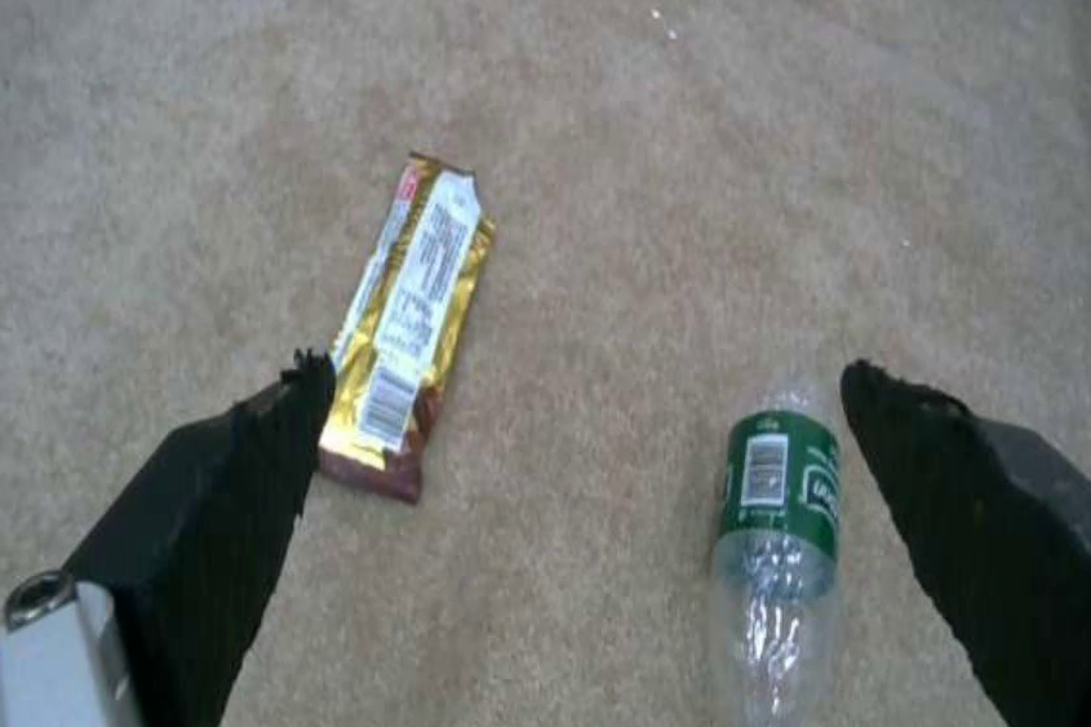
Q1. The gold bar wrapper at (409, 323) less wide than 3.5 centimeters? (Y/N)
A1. N.

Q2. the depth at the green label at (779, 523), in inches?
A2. 11.7 inches.

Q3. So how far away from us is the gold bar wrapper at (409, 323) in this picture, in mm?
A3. 363 millimeters.

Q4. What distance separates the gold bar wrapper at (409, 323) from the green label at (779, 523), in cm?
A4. 21.3 centimeters.

